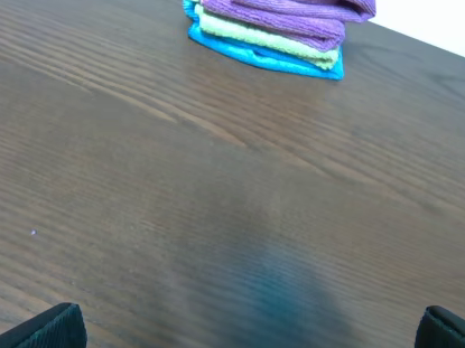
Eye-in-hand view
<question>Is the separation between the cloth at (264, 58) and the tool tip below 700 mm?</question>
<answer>Yes.</answer>
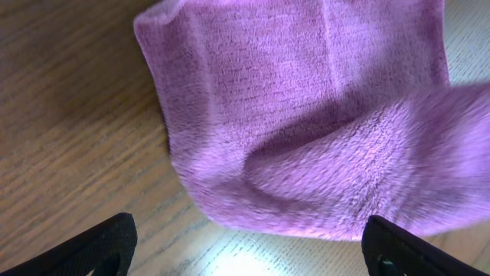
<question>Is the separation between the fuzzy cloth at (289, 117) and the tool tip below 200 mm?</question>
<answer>Yes.</answer>
